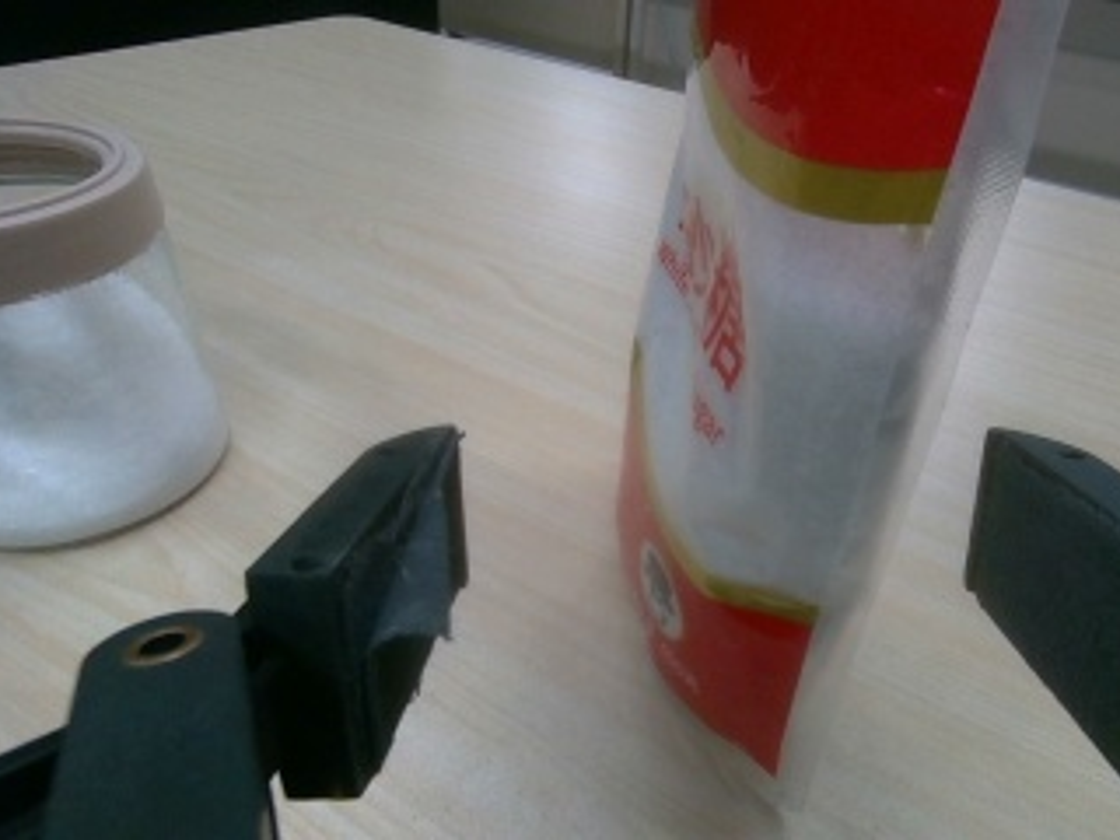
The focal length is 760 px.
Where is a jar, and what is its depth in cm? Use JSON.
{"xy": [47, 351], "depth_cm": 17.5}
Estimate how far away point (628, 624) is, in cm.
20.6
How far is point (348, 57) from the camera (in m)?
0.619
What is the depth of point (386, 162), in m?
0.450
